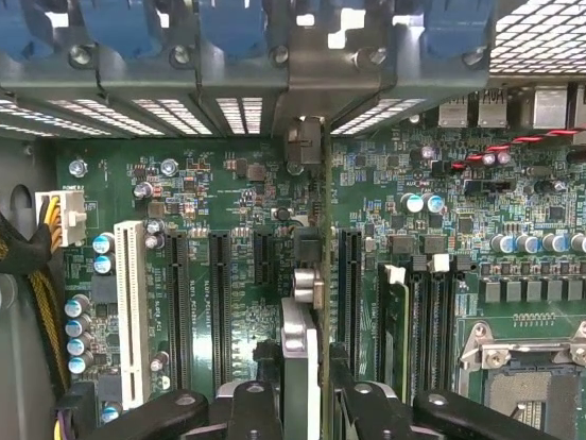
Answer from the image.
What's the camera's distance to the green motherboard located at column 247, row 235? It's roughly 197 millimetres from the lens.
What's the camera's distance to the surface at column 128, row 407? It's roughly 187 millimetres from the lens.
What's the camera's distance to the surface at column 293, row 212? It's roughly 198 millimetres from the lens.
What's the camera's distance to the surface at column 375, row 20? It's roughly 85 millimetres from the lens.
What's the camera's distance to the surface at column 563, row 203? It's roughly 209 millimetres from the lens.
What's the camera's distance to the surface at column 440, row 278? It's roughly 195 millimetres from the lens.
